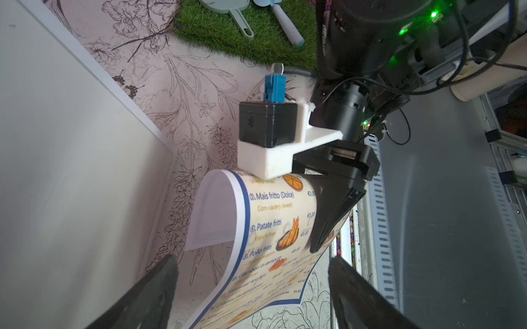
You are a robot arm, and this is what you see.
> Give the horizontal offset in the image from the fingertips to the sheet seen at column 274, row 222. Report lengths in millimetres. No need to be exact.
right by 13
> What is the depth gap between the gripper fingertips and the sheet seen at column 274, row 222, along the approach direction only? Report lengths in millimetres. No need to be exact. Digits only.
33
